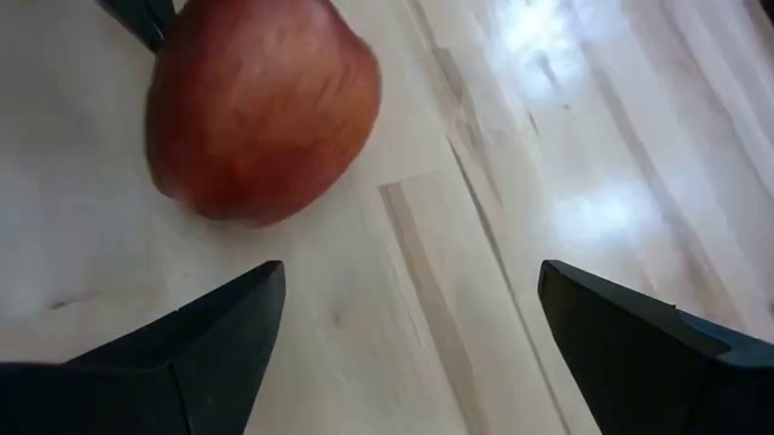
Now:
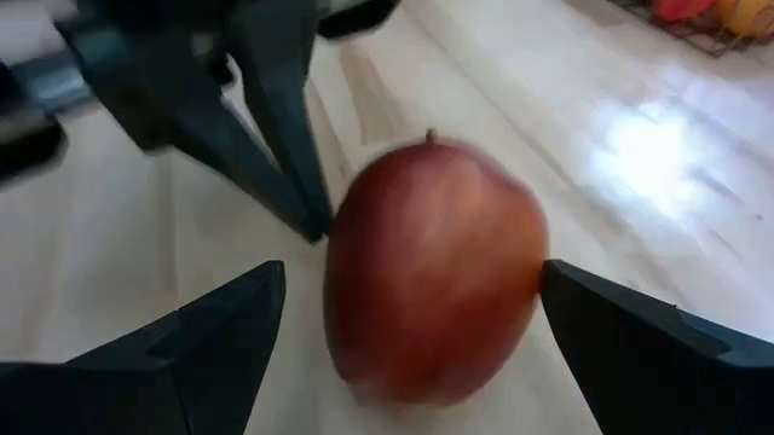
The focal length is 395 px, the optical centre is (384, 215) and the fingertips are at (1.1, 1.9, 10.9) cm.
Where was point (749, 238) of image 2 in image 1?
[552, 124]
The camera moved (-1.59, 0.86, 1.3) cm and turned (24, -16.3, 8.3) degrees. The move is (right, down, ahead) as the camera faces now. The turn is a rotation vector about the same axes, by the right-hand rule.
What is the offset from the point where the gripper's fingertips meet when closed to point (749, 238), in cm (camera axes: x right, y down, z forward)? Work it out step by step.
Same point in image 1: (552, 124)
Lens distortion: too large to triangulate
Estimated depth: about 18.3 cm
Right of the camera: about 17.2 cm
Down from the camera: about 1.1 cm
From the fingertips = (right, down, depth) - fingertips = (17.2, 1.1, 18.3) - (1.1, 1.9, 10.9) = (16.1, -0.8, 7.4) cm
If I closed now, would that point be between the fingertips? no
